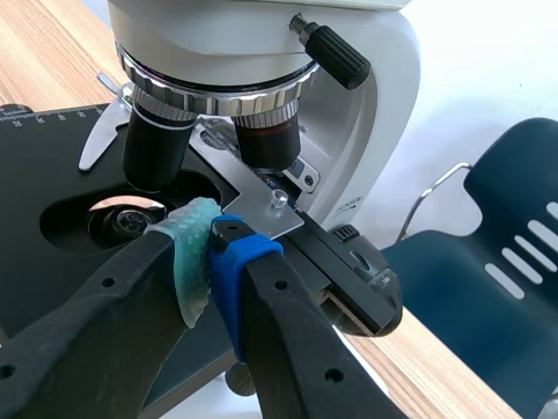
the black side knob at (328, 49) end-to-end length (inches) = 1.0
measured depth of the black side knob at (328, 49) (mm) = 113
